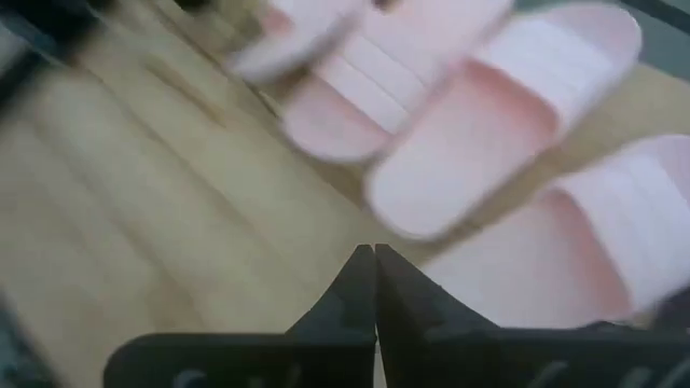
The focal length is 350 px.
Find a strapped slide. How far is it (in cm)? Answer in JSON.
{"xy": [533, 80], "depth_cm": 25.3}
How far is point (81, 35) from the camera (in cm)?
63.8
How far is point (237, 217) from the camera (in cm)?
49.3
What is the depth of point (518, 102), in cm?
26.0
